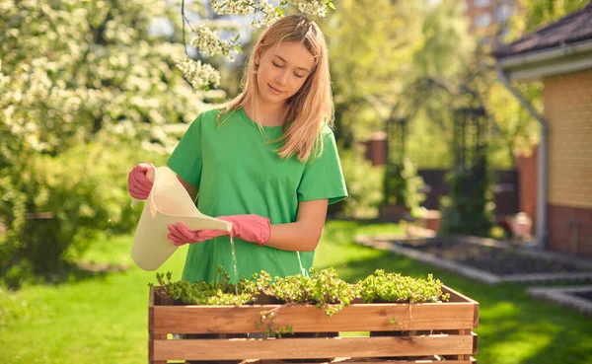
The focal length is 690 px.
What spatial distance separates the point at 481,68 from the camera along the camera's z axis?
95.7 ft

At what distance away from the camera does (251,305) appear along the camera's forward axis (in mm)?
2010

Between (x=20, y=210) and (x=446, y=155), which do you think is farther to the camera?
(x=446, y=155)

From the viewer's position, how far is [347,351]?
205 cm

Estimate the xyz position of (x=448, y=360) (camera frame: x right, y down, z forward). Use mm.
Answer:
(463, 543, 2111)

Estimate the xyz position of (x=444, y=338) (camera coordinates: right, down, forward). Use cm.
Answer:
(45, 47, 208)

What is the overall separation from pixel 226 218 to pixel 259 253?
233mm

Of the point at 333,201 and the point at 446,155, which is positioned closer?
the point at 333,201

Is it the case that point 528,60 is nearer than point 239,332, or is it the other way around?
point 239,332

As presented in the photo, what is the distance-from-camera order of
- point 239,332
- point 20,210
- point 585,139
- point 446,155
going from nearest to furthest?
point 239,332, point 20,210, point 585,139, point 446,155

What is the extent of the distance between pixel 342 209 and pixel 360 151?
3.40m

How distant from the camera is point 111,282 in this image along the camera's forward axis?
796 cm

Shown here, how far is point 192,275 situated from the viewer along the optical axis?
96.8 inches

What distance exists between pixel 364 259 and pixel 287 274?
7.44m

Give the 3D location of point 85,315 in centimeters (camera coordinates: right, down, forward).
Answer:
(-196, 124, 646)

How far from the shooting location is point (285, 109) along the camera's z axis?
2.53 m

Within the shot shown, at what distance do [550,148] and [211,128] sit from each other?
869cm

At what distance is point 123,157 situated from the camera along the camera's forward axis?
9.16 m

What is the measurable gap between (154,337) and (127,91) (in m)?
8.10

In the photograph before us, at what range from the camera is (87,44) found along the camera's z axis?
955 cm

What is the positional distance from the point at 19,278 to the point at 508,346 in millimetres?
5264

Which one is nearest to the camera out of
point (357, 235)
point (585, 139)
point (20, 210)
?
point (20, 210)

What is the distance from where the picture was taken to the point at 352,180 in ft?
54.2
